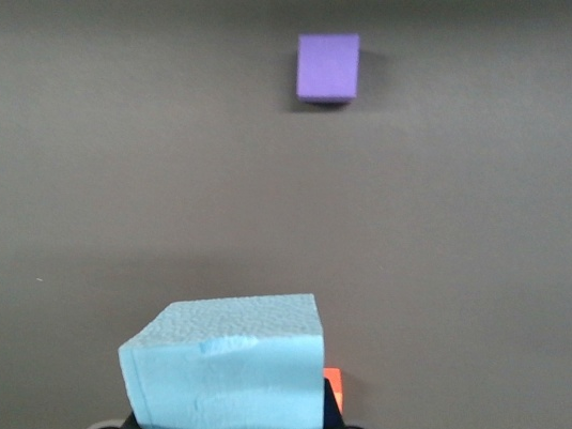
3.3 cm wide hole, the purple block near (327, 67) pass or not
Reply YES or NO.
NO
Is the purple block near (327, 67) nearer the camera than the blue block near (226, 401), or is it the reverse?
That would be the blue block.
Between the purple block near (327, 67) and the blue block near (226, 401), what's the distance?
My estimate is 402 mm.
